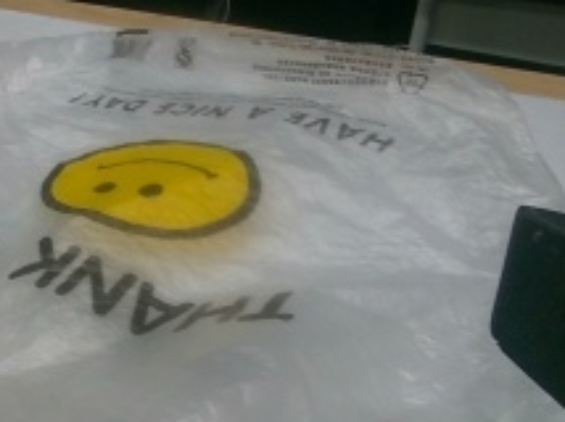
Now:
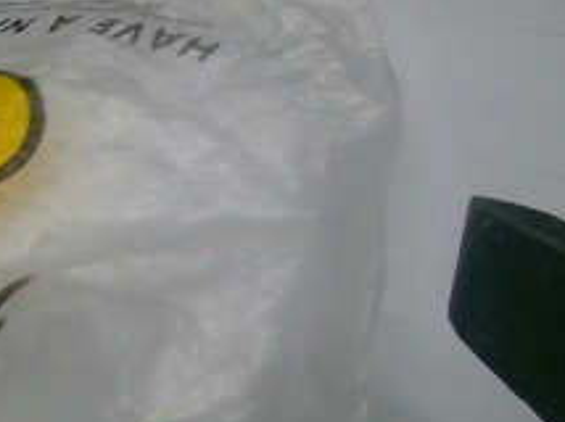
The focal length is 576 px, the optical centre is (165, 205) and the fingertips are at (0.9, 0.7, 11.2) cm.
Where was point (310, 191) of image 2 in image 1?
[488, 257]
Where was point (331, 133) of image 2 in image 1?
[502, 214]
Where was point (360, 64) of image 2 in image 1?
[520, 164]
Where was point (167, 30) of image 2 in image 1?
[349, 125]
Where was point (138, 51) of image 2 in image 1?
[327, 139]
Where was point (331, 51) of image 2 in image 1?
[495, 152]
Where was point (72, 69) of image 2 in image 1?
[276, 148]
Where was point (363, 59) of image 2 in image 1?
[521, 160]
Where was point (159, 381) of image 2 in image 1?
[395, 378]
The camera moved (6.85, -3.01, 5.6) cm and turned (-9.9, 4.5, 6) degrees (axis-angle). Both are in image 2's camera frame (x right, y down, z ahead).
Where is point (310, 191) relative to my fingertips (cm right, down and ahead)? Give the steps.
Same point in image 1: (488, 257)
Lens distortion: small
Corrected for the turn = (488, 257) rotated by (9.9, -4.5, -6) degrees = (431, 127)
Shift in x = 431 - 310 = 121 px
Pixels from centre = 431 - 165 = 266 px
Depth = (focal length × move right - pixels from centre × move ahead) / shift = (576 × 6.85 - 266 × 5.6) / 121 = (3945.6 - 1489.6) / 121 = 2456 / 121 = 20.3 cm
Right of the camera = (x - centre x) × depth / focal length = (310 - 165) × 20.3 / 576 = 5.1 cm
Down from the camera = (y - centre y) × depth / focal length = (191 - 205) × 20.3 / 576 = -0.5 cm
Offset = (right, down, depth) - fingertips = (5.1, -0.5, 20.3) - (0.9, 0.7, 11.2) = (4.2, -1.2, 9.1) cm
Between the fingers? no
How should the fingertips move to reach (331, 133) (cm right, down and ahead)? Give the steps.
Same point in image 1: (502, 214)
Lens distortion: small
Corrected for the turn = (502, 214) rotated by (9.9, -4.5, -6) degrees = (443, 83)
Shift in x = 443 - 331 = 112 px
Pixels from centre = 443 - 165 = 278 px
Depth = (focal length × move right - pixels from centre × move ahead) / shift = (576 × 6.85 - 278 × 5.6) / 112 = (3945.6 - 1556.8) / 112 = 2388.8 / 112 = 21.3 cm
Right of the camera = (x - centre x) × depth / focal length = (331 - 165) × 21.3 / 576 = 6.1 cm
Down from the camera = (y - centre y) × depth / focal length = (133 - 205) × 21.3 / 576 = -2.7 cm
Offset = (right, down, depth) - fingertips = (6.1, -2.7, 21.3) - (0.9, 0.7, 11.2) = (5.2, -3.4, 10.1) cm
Between the fingers? no
